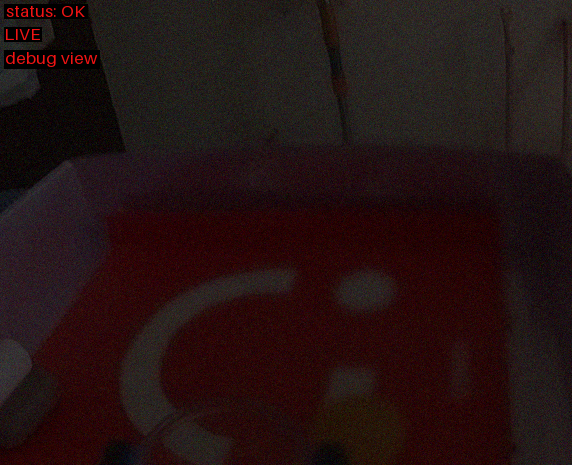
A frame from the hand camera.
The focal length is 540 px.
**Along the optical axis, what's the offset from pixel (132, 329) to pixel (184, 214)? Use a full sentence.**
Seen from the camera, pixel (184, 214) lies further off than pixel (132, 329) by about 0.050 m.

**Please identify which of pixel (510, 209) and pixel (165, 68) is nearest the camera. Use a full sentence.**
In this photo, of pixel (510, 209) and pixel (165, 68), the one closer to the camera is pixel (510, 209).

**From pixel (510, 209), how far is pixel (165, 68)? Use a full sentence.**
Pixel (510, 209) and pixel (165, 68) are 1.284 m apart.

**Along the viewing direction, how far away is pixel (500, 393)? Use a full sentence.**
The camera's distance to pixel (500, 393) comes out to 0.222 m.

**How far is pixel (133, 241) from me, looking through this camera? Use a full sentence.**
The z-distance from the camera to pixel (133, 241) is 0.363 m.

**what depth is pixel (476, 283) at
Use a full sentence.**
From where the picture was taken, pixel (476, 283) is about 0.285 m away.

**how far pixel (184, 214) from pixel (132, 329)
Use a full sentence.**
The straight-line distance between pixel (184, 214) and pixel (132, 329) is 0.087 m.

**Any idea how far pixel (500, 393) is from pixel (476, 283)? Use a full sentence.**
Going straight from pixel (500, 393) to pixel (476, 283) covers 0.077 m.

